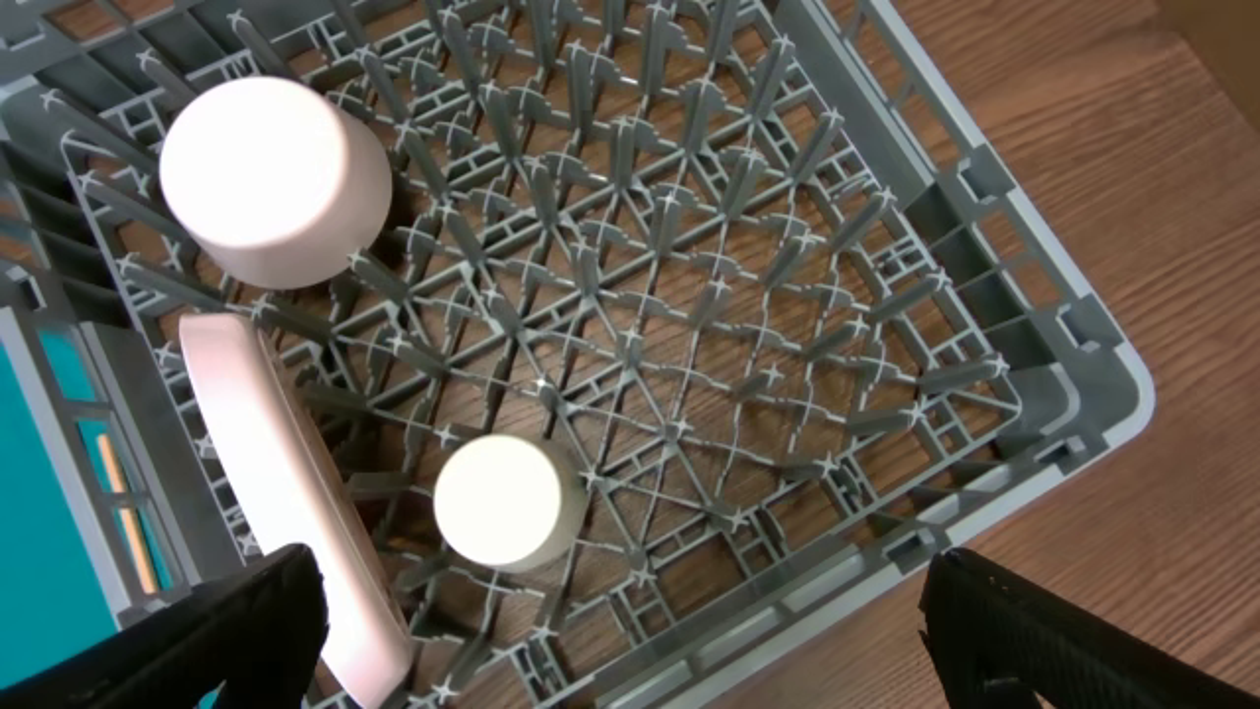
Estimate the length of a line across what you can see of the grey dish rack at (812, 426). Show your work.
True size ≈ 55.3 cm
Edges: (91, 353), (1134, 353)
Size in the image = 1134 - 91 = 1043 px
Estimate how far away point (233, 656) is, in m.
0.07
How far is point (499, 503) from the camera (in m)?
0.29
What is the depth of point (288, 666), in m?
0.09
